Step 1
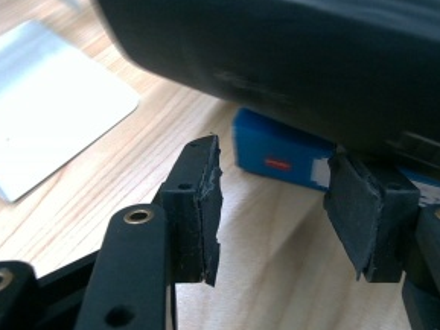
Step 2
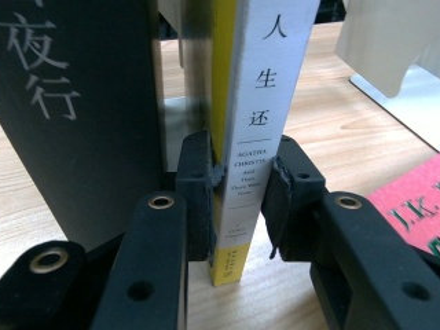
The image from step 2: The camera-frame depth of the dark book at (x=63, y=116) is 68 mm.
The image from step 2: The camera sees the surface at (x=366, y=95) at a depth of 263 mm.
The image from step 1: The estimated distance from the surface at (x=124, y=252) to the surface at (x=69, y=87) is 173 mm.
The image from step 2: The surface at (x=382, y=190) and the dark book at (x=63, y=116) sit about 117 mm from each other.
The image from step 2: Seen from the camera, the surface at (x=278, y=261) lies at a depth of 154 mm.
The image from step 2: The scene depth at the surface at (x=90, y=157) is 78 mm.
